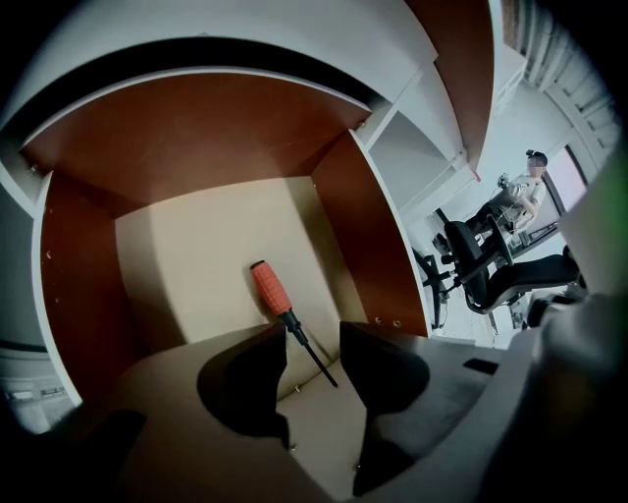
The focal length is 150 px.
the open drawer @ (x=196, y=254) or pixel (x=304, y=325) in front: the open drawer @ (x=196, y=254)
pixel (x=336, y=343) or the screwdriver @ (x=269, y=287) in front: the screwdriver @ (x=269, y=287)
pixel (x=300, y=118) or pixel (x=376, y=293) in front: pixel (x=300, y=118)
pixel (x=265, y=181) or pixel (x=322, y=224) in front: pixel (x=265, y=181)
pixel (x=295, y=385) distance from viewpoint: 6.0 inches
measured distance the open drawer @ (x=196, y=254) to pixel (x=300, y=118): 6.6 inches
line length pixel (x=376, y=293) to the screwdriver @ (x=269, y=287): 5.6 inches
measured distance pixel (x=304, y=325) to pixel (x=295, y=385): 3.3 inches
